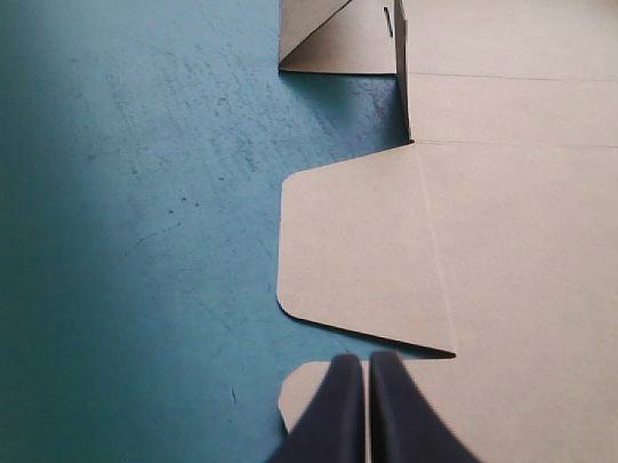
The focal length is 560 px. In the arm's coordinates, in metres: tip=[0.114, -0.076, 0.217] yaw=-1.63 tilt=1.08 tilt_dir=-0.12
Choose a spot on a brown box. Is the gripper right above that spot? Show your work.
Brown box: pixel (571, 287)
Spot straight below the gripper: below the image
Error right in the image ≈ 0.146 m
Error up in the image ≈ 0.152 m
Image right, in the arm's axes = (cos(yaw), sin(yaw)) = (cos(-1.63), sin(-1.63)) = (-0.059, -0.998)
Image up, in the arm's axes = (-sin(yaw), cos(yaw)) = (0.998, -0.059)
Move = error right × image right + error up × image up = 0.146 × (-0.059, -0.998) + 0.152 × (0.998, -0.059) = (0.143, -0.155) m
Goal = tip + move = (0.114, -0.076) + (0.143, -0.155) = (0.257, -0.231) m
Length of the move = √(0.143² + (-0.155)²) = 0.211 m
Lined up (within 0.02 m)? 0.211 ≥ 0.02, so no
